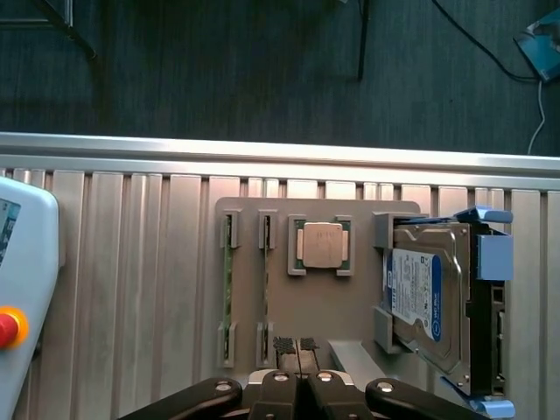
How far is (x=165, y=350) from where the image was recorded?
1.126ft

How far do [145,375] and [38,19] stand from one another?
120.3 cm

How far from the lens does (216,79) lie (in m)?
1.21

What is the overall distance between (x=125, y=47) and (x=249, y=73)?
1.463 feet

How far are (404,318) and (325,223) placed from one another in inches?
4.30

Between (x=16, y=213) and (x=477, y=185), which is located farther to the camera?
(x=477, y=185)

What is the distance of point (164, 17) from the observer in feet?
3.99

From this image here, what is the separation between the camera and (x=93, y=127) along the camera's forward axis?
3.855ft

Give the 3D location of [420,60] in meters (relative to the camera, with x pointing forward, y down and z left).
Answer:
(1.258, -0.565, -0.520)

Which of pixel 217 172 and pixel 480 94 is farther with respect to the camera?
pixel 480 94

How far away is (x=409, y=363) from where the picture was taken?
0.35m

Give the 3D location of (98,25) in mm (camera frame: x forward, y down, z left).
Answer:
(1204, -666, 639)

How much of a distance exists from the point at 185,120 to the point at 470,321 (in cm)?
115.3

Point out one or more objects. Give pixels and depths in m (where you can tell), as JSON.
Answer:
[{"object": "blue-labelled hard drive", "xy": [424, 297], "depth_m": 0.251}, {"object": "red stop button", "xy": [8, 328]}, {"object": "ram sticks", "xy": [227, 289], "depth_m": 0.320}, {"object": "grey holder", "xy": [280, 306], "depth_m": 0.342}, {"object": "silver processor chip", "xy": [321, 245], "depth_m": 0.332}]

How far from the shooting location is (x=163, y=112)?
1.19 meters

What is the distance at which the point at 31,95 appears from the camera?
46.23 inches

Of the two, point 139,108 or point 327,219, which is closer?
point 327,219

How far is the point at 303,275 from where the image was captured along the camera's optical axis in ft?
1.13
